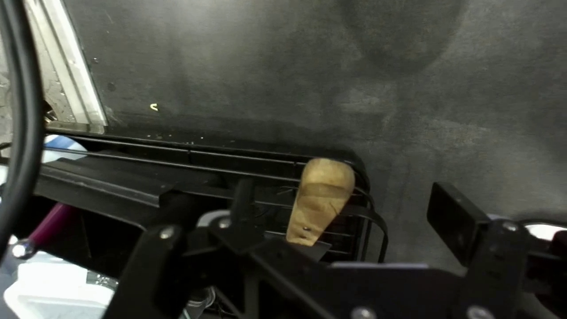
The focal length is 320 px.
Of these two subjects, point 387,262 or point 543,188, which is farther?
point 387,262

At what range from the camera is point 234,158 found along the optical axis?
1.011ft

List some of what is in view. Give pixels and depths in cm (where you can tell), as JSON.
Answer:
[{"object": "purple handle", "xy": [53, 221], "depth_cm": 21.5}, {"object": "brown spatula", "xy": [321, 200]}]

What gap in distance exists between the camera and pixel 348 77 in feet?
0.985

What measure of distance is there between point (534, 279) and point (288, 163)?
0.209 m

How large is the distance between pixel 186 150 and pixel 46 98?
22.0cm

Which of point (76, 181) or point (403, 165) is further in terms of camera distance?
point (403, 165)

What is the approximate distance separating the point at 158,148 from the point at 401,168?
9.75 inches

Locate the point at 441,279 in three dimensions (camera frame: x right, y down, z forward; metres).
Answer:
(0.044, 0.034, 0.091)

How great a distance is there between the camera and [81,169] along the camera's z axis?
0.261 metres

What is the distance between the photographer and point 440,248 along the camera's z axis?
0.382 metres

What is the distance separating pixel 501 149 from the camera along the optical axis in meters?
0.305

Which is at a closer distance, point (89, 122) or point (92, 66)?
point (92, 66)

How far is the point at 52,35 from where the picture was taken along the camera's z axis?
1.117 feet

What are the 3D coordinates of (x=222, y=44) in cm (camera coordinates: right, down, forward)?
(-5.9, -11.0, 30.9)

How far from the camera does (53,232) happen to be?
21.2 centimetres

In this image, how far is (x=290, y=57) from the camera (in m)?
0.302

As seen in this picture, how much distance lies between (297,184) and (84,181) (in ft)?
0.540
